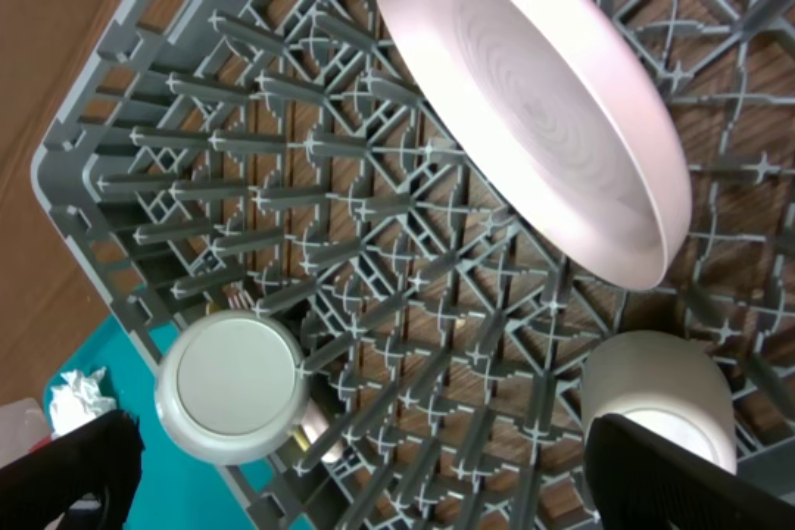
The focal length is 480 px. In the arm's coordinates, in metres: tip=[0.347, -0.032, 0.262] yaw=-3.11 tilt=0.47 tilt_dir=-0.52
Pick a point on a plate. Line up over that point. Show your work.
Plate: at (529, 118)
Going straight down, the gripper lands at: (514, 249)
Gap right in the image ≈ 0.007 m
Gap up in the image ≈ 0.085 m
Image right, in the arm's axes = (cos(yaw), sin(yaw)) = (cos(-3.11), sin(-3.11)) = (-1.000, -0.032)
Image up, in the arm's axes = (-sin(yaw), cos(yaw)) = (0.032, -1.000)
Move = gap right × image right + gap up × image up = 0.007 × (-1.000, -0.032) + 0.085 × (0.032, -1.000) = (-0.004, -0.085) m
New position = tip + move = (0.347, -0.032) + (-0.004, -0.085) = (0.343, -0.117) m
Length of the move = √((-0.004)² + (-0.085)²) = 0.085 m
Lined up before the move (within 0.02 m)? 0.085 ≥ 0.02, so no
